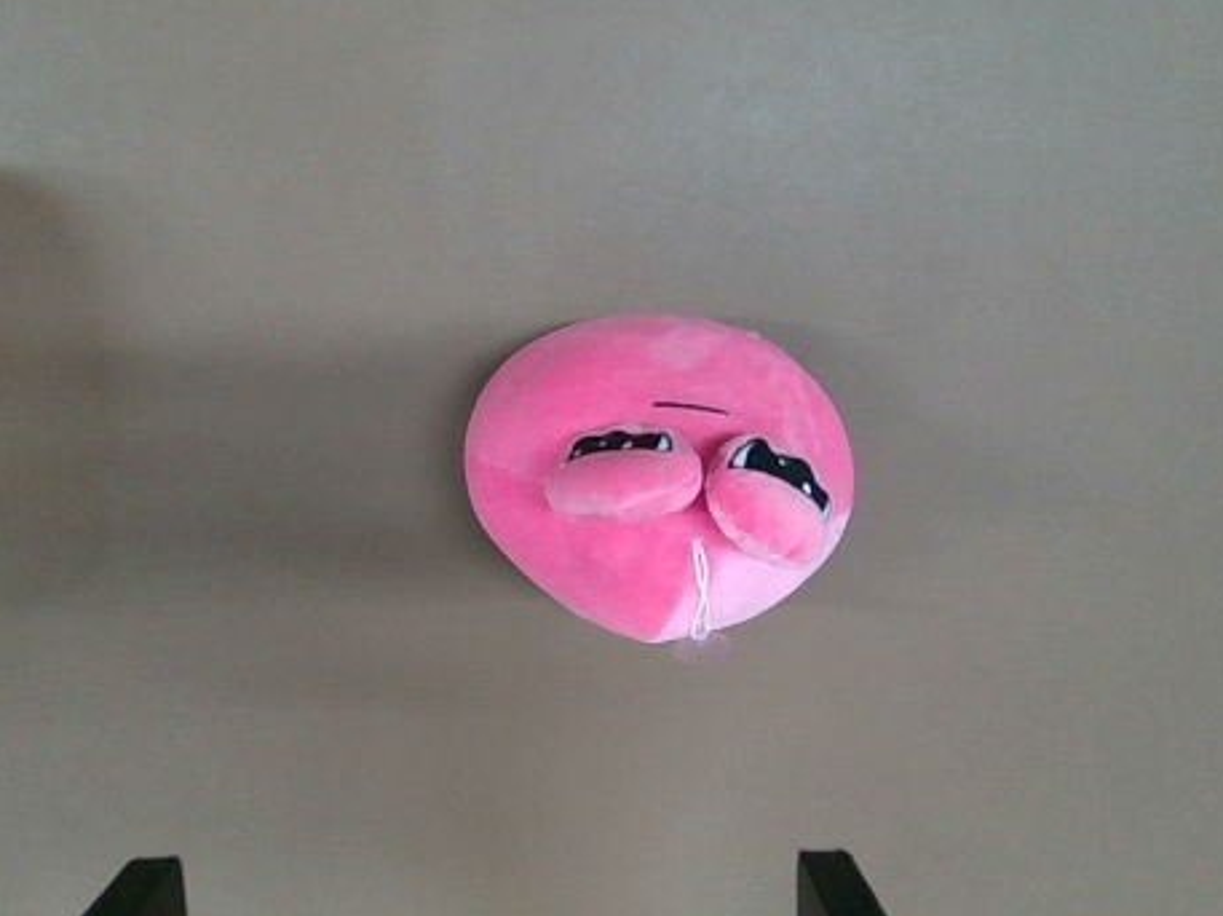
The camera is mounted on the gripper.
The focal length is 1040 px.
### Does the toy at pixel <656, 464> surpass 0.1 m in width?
Yes.

